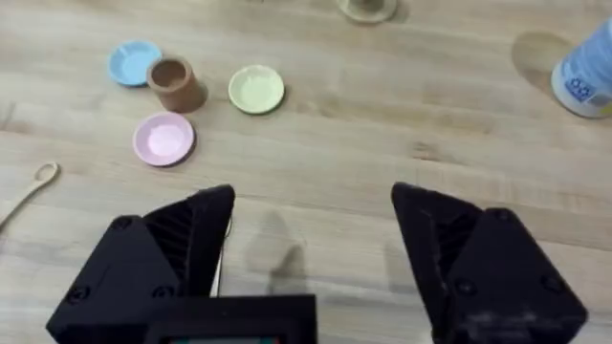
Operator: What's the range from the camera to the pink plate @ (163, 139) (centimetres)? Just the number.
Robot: 47.6
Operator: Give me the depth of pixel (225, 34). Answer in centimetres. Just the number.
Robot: 55.0
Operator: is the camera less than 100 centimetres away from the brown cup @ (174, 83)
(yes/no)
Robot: Yes.
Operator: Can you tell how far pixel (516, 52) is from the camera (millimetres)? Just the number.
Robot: 560
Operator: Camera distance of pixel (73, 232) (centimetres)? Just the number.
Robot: 43.4
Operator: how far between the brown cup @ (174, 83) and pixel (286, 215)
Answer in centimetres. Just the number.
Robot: 24.5
